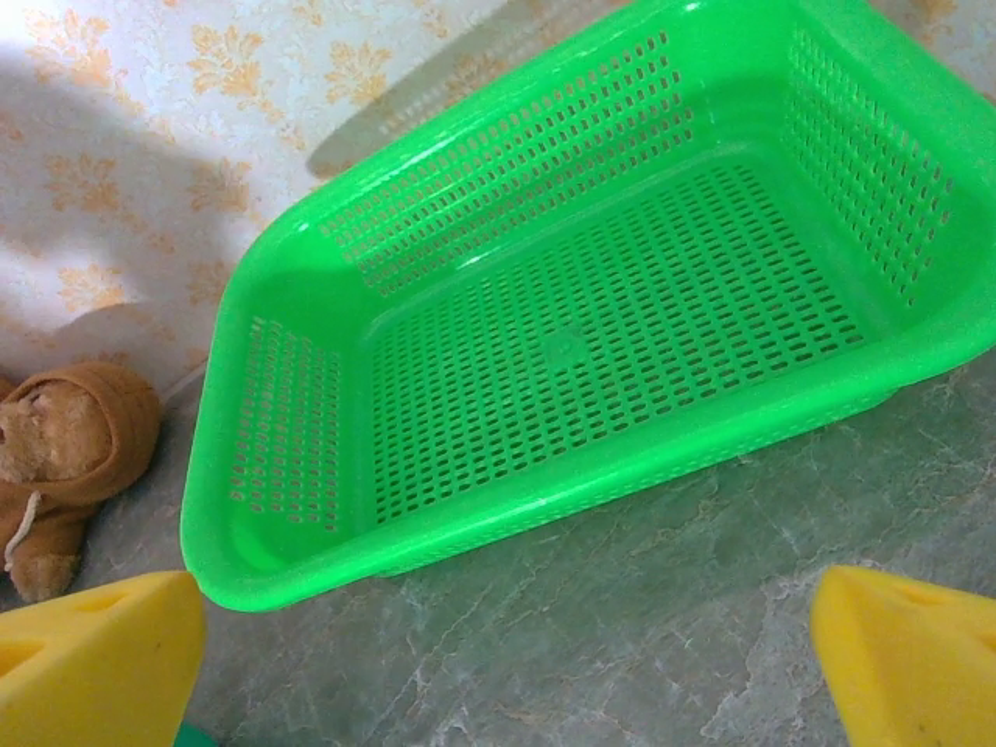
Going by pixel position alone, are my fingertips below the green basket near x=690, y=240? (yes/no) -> Yes.
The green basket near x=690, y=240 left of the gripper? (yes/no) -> No.
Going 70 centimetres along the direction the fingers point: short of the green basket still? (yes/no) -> No.
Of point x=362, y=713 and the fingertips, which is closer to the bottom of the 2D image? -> Point x=362, y=713.
